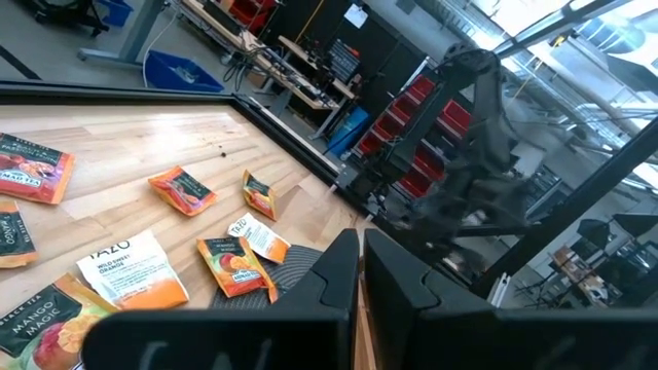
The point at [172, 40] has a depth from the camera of 3.49m.
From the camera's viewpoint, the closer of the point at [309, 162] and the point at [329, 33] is the point at [309, 162].
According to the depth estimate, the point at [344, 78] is 4.77m from the camera.
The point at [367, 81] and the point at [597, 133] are 3.06m apart.
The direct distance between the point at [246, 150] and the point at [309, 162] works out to 0.19m.
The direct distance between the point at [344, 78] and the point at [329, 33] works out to 0.68m.
